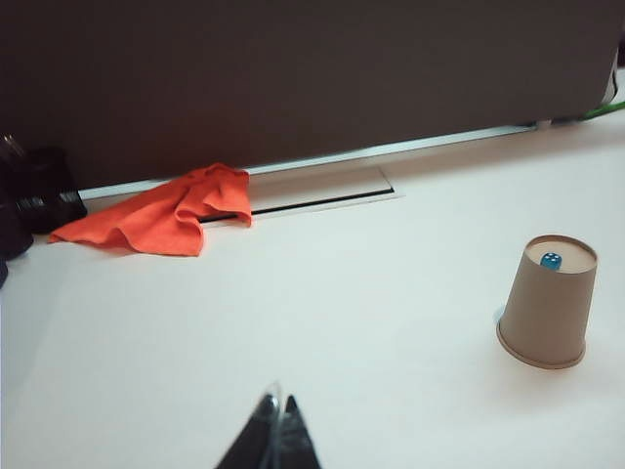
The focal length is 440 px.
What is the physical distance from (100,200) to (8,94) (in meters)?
0.190

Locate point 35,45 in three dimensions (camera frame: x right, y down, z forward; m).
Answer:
(-0.368, -0.246, 0.572)

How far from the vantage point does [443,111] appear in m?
0.729

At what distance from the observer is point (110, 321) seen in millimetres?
473

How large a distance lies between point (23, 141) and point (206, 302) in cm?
40.2

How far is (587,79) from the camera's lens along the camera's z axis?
741mm

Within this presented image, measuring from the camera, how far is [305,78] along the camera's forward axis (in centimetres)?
65.8

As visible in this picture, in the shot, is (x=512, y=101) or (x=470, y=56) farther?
(x=512, y=101)

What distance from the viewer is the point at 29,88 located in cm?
60.3

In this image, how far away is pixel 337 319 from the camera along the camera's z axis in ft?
1.460

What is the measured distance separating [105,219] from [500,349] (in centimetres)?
52.9

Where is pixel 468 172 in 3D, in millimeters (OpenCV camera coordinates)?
(227, -97, 685)

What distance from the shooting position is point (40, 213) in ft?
2.082

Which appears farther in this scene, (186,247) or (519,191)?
(519,191)

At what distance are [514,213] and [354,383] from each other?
1.104ft

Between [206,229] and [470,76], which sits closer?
[206,229]

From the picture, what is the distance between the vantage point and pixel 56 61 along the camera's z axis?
58.8 cm

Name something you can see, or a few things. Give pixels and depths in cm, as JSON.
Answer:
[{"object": "paper cup", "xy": [549, 304], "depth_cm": 34.9}, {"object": "blue die", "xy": [552, 260], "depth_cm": 33.8}]
